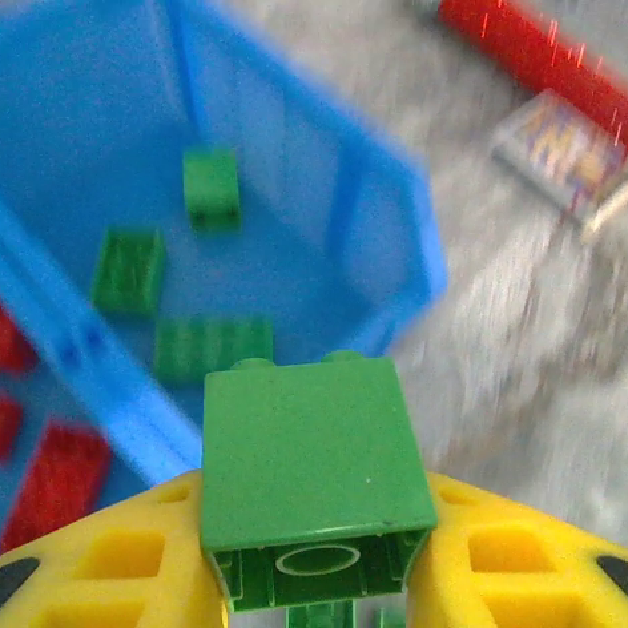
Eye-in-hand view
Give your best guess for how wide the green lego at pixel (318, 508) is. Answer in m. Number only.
0.030
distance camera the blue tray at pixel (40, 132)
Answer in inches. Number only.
11.4
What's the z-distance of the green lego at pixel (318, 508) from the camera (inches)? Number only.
2.7
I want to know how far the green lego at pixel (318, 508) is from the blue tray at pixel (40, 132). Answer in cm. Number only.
29.5
